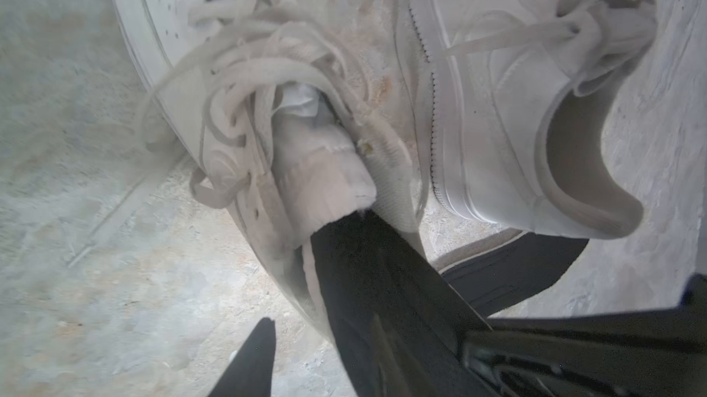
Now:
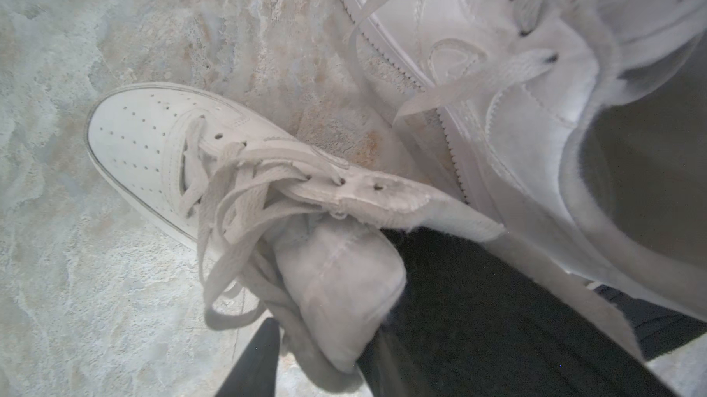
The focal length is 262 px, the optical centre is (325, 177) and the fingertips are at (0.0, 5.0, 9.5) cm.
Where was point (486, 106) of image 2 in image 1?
[509, 64]
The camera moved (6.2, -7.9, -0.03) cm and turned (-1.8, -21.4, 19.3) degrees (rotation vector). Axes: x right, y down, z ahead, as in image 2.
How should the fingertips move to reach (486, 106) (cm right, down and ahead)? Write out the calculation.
Same point in image 1: (509, 64)
Lens distortion: small
Corrected for the turn = (509, 64) rotated by (1.8, 21.4, -19.3) degrees = (639, -97)
Disparity in y = -97 − 106 = -203 px
Pixels from centre = -97 − 177 = -274 px
Depth = (focal length × move down − pixels from centre × move ahead) / disparity = (262 × (-7.9) − (-274) × (-0.03)) / (-203) = (-2069.8 − 8.22) / (-203) = -2078.02 / (-203) = 10.2 cm
Right of the camera ≈ 6.3 cm
Down from the camera ≈ -2.6 cm
Offset = (right, down, depth) − fingertips = (6.3, -2.6, 10.2) − (0.0, 5.0, 9.5) = (6.3, -7.6, 0.7) cm
Would closing now pinch that exact spot? no
